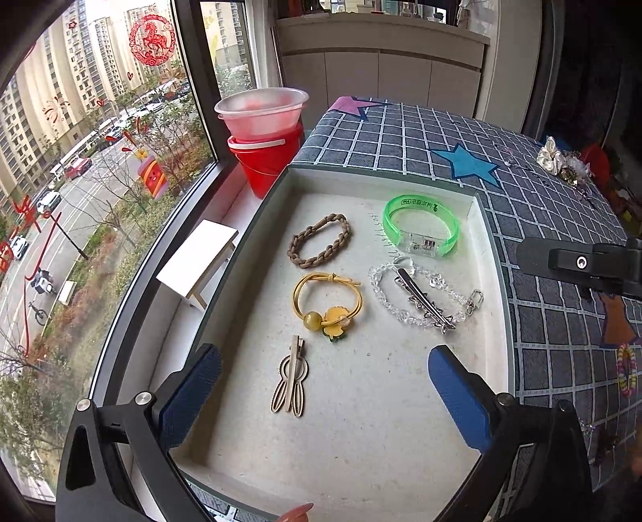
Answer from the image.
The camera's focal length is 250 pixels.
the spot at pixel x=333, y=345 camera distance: 169 mm
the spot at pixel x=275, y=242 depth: 226 mm
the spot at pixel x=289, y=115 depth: 819 mm
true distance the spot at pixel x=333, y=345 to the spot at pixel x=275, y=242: 111 mm
